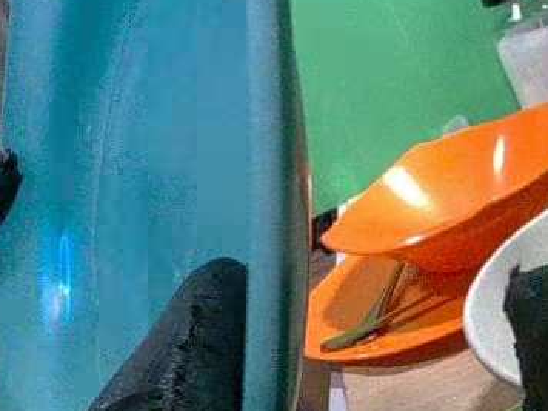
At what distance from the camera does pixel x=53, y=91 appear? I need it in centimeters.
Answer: 23 cm or so.
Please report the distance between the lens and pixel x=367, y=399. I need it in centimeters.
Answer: Looks like 36 cm.
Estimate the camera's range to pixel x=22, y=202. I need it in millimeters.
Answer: Pixel x=22, y=202 sits about 253 mm away.
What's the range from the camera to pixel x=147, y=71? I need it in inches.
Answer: 7 in or so.
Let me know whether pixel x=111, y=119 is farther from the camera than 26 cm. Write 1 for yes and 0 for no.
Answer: 0
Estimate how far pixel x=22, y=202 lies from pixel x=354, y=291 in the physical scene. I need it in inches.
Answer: 11 in or so.
